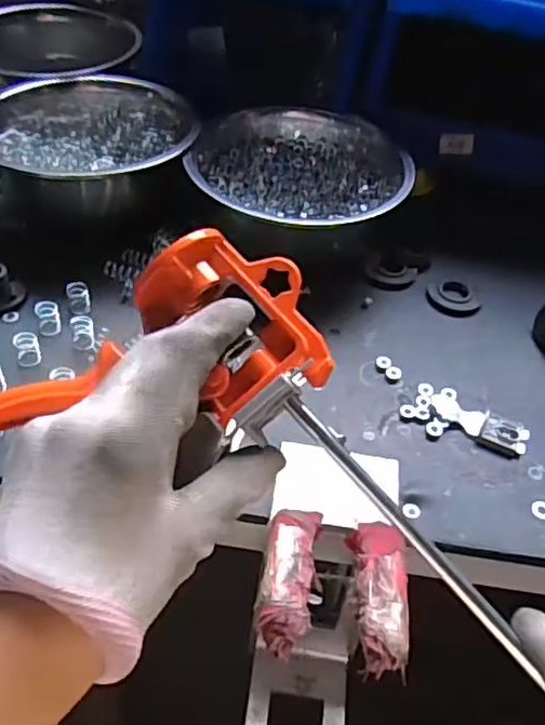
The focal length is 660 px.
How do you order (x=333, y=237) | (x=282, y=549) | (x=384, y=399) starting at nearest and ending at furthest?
(x=282, y=549) < (x=384, y=399) < (x=333, y=237)

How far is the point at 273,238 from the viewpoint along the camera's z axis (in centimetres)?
53.4

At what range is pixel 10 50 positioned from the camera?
686 mm

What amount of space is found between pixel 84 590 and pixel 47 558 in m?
0.016

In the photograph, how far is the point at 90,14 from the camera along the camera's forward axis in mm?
680

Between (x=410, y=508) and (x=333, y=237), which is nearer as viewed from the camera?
(x=410, y=508)

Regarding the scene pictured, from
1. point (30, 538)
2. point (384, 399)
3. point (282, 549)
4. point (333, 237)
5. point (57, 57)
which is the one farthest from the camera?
point (57, 57)

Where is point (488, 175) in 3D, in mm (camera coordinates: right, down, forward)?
(200, -173, 616)

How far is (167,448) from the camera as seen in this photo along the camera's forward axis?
0.226 m

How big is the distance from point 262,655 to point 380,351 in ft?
0.764

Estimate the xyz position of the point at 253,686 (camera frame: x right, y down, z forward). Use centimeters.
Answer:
(-1.3, 21.7, 44.5)

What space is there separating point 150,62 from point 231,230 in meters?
0.271

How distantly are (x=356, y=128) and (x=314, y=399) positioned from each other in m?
0.245

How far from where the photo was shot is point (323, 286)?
533mm

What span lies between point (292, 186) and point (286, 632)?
1.330ft

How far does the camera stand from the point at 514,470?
43.5 cm

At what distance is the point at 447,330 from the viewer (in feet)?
1.734

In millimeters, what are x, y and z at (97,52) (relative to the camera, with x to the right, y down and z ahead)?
(-186, -330, 698)

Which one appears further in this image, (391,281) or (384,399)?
(391,281)

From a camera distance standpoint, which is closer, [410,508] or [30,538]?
[30,538]

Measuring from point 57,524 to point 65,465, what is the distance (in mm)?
19

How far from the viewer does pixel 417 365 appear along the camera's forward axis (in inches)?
19.48

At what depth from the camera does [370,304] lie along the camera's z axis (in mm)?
539
